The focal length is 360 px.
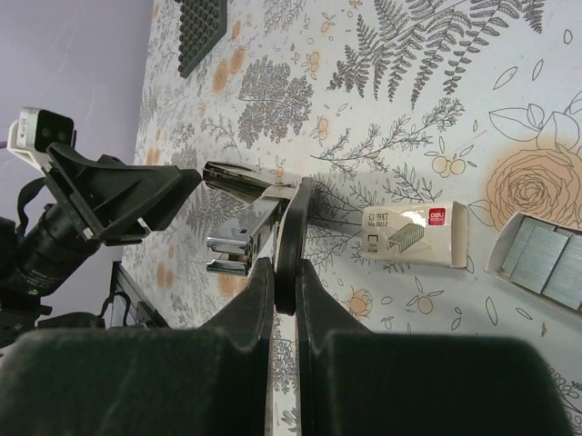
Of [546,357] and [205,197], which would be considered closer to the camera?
[546,357]

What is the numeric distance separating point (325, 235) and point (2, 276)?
309mm

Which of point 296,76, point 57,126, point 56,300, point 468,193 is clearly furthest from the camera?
point 56,300

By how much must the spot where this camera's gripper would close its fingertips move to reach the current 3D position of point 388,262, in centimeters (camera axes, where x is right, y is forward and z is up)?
(6.0, 6.6, -0.6)

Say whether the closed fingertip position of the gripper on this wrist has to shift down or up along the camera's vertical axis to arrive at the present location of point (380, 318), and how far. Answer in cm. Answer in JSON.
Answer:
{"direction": "down", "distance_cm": 4.0}

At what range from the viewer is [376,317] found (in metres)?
0.219

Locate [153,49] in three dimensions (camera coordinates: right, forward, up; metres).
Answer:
(-0.264, 0.677, 0.330)

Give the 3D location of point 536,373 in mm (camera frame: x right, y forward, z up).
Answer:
(22, 31, -13)

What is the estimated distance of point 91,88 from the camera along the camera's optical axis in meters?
0.697

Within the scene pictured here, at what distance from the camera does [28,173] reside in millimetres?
663

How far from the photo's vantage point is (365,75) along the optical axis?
24.0 cm

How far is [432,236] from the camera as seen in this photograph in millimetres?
174

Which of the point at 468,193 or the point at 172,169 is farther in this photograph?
the point at 172,169

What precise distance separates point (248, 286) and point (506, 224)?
0.113 m

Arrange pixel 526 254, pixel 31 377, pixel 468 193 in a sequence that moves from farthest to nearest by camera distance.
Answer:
pixel 468 193 > pixel 526 254 > pixel 31 377

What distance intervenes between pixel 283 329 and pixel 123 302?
0.525m

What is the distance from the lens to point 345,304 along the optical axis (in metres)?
0.240

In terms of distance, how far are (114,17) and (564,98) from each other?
0.802 meters

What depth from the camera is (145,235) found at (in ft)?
1.159

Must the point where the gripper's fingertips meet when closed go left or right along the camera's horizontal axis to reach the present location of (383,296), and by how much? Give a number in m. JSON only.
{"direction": "right", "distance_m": 0.057}

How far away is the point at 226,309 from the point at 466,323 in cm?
13.6

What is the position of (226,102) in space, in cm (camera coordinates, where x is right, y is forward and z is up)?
(-7.3, 40.5, 13.6)

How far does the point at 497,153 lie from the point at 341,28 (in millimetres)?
157

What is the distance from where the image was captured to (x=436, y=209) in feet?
0.569

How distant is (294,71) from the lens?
30.6 cm

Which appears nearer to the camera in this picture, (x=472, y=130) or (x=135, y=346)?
(x=135, y=346)

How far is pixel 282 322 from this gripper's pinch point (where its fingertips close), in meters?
0.158
